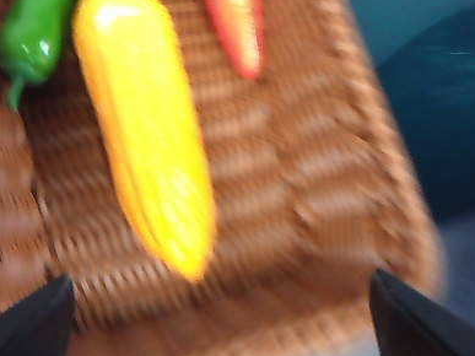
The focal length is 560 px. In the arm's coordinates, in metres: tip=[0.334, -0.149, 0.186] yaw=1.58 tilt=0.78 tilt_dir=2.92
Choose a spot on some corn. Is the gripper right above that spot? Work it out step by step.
Corn: pixel (144, 123)
Going straight down, the gripper lands at: (164, 335)
Gap right in the image ~ -0.015 m
Gap up in the image ~ 0.088 m
Image right, in the arm's axes = (cos(yaw), sin(yaw)) = (cos(1.58), sin(1.58)) = (-0.009, 1.000)
Image up, in the arm's axes = (-sin(yaw), cos(yaw)) = (-1.000, -0.009)
Move = gap right * image right + gap up * image up = -0.015 * (-0.009, 1.000) + 0.088 * (-1.000, -0.009) = (-0.088, -0.016) m
Target = tip + move = (0.334, -0.149) + (-0.088, -0.016) = (0.246, -0.165) m
Distance to move = sqrt((-0.088)**2 + (-0.016)**2) = 0.089 m
Lined up (within 0.02 m)? 0.089 >= 0.02, so no
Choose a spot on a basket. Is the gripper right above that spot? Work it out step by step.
Basket: pixel (338, 227)
Going straight down, the gripper lands at: (164, 335)
Gap right in the image ~ 0.085 m
Gap up in the image ~ 0.053 m
Image right, in the arm's axes = (cos(yaw), sin(yaw)) = (cos(1.58), sin(1.58)) = (-0.009, 1.000)
Image up, in the arm's axes = (-sin(yaw), cos(yaw)) = (-1.000, -0.009)
Move = gap right * image right + gap up * image up = 0.085 * (-0.009, 1.000) + 0.053 * (-1.000, -0.009) = (-0.054, 0.085) m
Target = tip + move = (0.334, -0.149) + (-0.054, 0.085) = (0.280, -0.064) m
Distance to move = sqrt((-0.054)**2 + 0.085**2) = 0.101 m
Lined up (within 0.02 m)? 0.101 >= 0.02, so no
